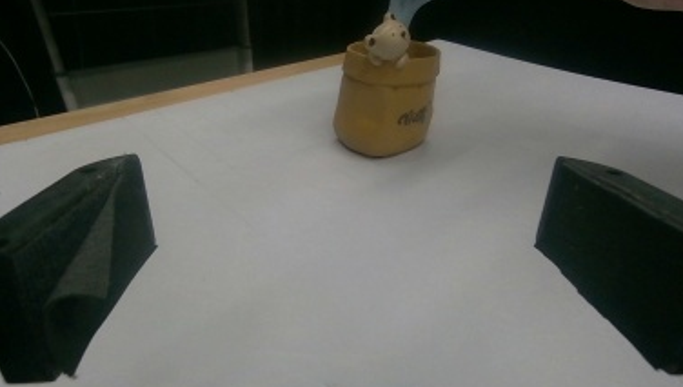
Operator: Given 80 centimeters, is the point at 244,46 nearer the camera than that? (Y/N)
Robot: N
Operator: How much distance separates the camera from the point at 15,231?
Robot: 5.7 centimeters
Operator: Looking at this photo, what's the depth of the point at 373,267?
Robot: 21.8 centimeters
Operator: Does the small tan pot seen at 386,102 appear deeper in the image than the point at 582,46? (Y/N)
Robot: N
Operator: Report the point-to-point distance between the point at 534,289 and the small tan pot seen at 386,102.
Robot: 16.1 centimeters
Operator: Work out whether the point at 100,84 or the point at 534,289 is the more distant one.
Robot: the point at 100,84
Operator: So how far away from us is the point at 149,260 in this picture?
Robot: 21.3 centimeters
